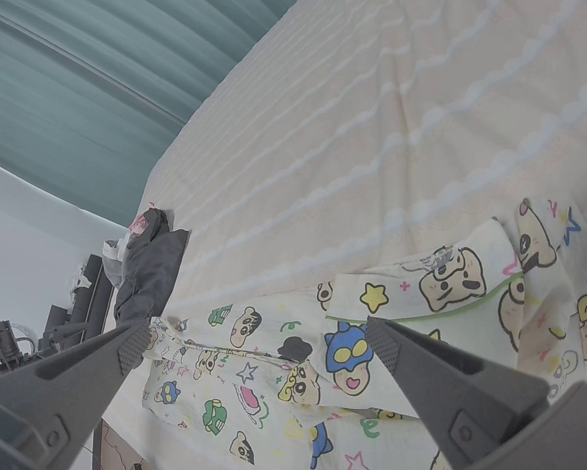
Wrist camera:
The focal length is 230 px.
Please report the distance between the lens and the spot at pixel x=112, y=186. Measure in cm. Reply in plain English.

The distance from the camera to the spot at pixel x=112, y=186 is 178.6 cm.

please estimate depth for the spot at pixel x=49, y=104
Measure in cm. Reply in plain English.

In camera coordinates, the spot at pixel x=49, y=104 has a depth of 97.5 cm.

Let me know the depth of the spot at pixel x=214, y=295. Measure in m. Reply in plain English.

The spot at pixel x=214, y=295 is at a depth of 0.356 m.

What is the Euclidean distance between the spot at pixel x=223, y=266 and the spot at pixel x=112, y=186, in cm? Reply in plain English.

Straight-line distance, the spot at pixel x=223, y=266 to the spot at pixel x=112, y=186: 220.3 cm.

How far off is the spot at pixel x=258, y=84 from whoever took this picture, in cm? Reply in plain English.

Along the camera's viewing axis, the spot at pixel x=258, y=84 is 59.3 cm out.

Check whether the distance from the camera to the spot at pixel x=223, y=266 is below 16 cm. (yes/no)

No

